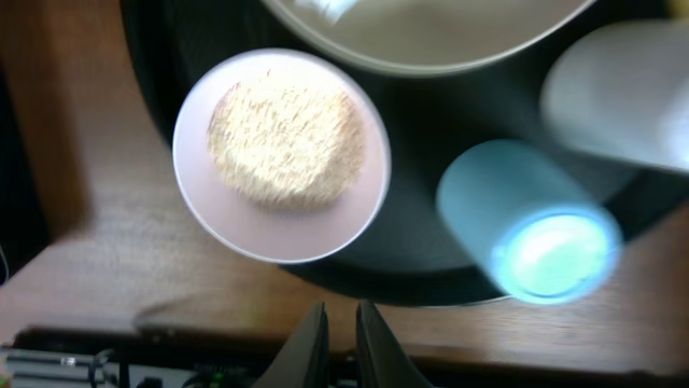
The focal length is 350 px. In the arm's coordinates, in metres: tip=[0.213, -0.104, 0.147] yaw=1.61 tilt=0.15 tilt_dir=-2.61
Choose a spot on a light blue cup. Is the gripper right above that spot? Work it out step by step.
Light blue cup: pixel (532, 227)
Where the gripper would land: (359, 176)
Error right in the image ≈ 0.081 m
Error up in the image ≈ -0.002 m
Image right, in the arm's axes = (cos(yaw), sin(yaw)) = (cos(1.61), sin(1.61)) = (-0.039, 0.999)
Image up, in the arm's axes = (-sin(yaw), cos(yaw)) = (-0.999, -0.039)
Move = error right × image right + error up × image up = 0.081 × (-0.039, 0.999) + (-0.002) × (-0.999, -0.039) = (-0.001, 0.081) m
New position = tip + move = (0.213, -0.104) + (-0.001, 0.081) = (0.212, -0.023) m
Distance to move = √((-0.001)² + 0.081²) = 0.081 m
Lined up (within 0.02 m)? 0.081 ≥ 0.02, so no
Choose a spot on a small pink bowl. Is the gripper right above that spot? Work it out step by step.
Small pink bowl: pixel (278, 237)
Where the gripper would land: (359, 176)
Error right in the image ≈ -0.052 m
Error up in the image ≈ -0.038 m
Image right, in the arm's axes = (cos(yaw), sin(yaw)) = (cos(1.61), sin(1.61)) = (-0.039, 0.999)
Image up, in the arm's axes = (-sin(yaw), cos(yaw)) = (-0.999, -0.039)
Move = error right × image right + error up × image up = -0.052 × (-0.039, 0.999) + (-0.038) × (-0.999, -0.039) = (0.040, -0.050) m
New position = tip + move = (0.213, -0.104) + (0.040, -0.050) = (0.253, -0.154) m
Distance to move = √(0.040² + (-0.050)²) = 0.064 m
Lined up (within 0.02 m)? 0.064 ≥ 0.02, so no
